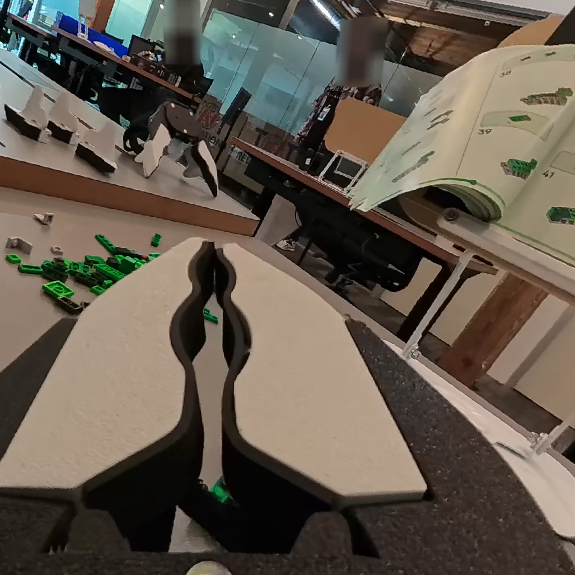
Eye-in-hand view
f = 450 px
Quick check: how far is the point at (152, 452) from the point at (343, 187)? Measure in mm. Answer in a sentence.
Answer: distance from the point at (152, 452) to the point at (343, 187) is roughly 2116 millimetres
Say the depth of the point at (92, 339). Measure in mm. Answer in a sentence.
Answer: The depth of the point at (92, 339) is 84 millimetres.
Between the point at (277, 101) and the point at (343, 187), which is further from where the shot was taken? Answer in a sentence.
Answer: Of the point at (343, 187) and the point at (277, 101), the camera is farther from the point at (277, 101).
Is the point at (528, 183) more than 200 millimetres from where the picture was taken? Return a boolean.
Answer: true
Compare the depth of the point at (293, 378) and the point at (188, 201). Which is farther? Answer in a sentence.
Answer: Between the point at (293, 378) and the point at (188, 201), the object deeper in the scene is the point at (188, 201).
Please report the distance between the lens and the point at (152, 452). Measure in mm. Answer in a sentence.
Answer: The estimated depth of the point at (152, 452) from the camera is 66 millimetres.
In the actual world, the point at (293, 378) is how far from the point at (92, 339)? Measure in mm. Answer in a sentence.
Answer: Between the point at (293, 378) and the point at (92, 339), the distance is 40 millimetres.
